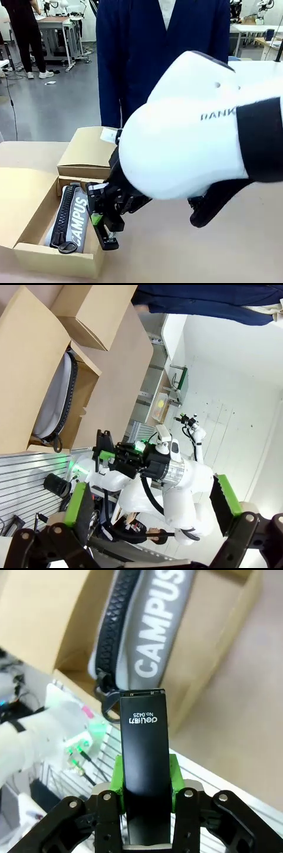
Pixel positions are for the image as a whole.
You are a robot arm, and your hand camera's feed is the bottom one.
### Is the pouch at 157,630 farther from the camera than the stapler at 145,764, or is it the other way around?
the pouch

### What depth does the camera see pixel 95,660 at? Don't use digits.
ten inches

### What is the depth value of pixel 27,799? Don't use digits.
twenty-seven inches

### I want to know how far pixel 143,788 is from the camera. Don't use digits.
five inches

